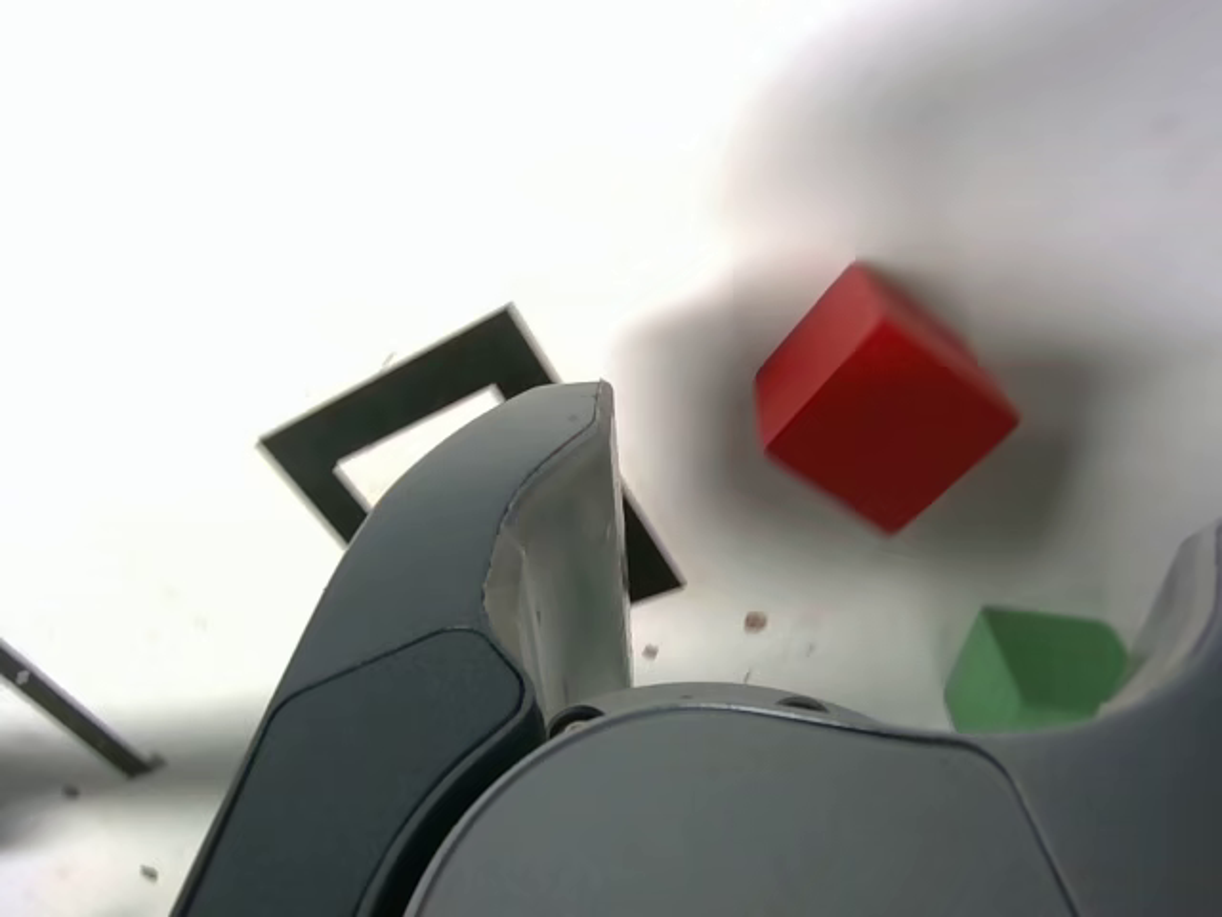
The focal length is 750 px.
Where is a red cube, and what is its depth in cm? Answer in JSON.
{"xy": [875, 405], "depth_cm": 15.9}
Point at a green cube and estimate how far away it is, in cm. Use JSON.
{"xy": [1033, 669], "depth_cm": 21.2}
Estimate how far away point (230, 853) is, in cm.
5.9
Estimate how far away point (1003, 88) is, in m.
0.16
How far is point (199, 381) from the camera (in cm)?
22.4
